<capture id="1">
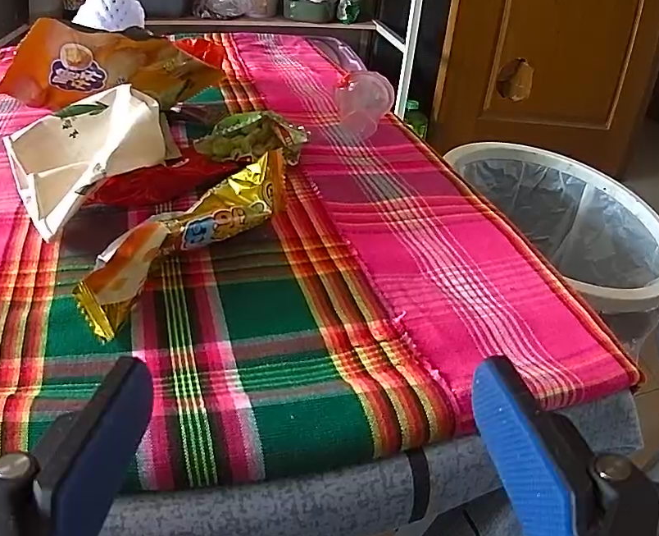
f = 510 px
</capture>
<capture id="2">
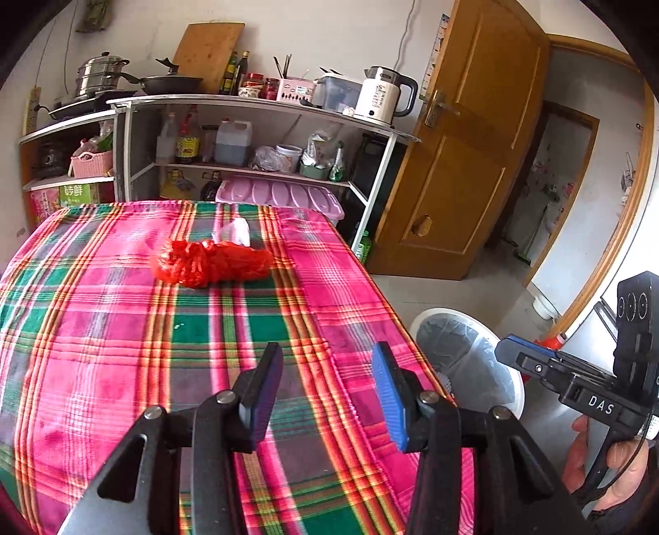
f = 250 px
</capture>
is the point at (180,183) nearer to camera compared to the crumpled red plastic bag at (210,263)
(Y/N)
N
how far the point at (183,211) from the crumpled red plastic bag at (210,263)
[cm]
21.7 cm
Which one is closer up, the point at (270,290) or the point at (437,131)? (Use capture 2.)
the point at (270,290)
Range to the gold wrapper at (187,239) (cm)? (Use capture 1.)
21.1 cm
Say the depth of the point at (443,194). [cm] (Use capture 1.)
31.5 cm
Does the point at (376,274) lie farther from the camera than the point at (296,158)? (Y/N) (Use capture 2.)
Y
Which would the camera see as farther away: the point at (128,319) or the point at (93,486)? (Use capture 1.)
the point at (128,319)
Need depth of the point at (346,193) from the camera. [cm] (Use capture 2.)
129.8 cm
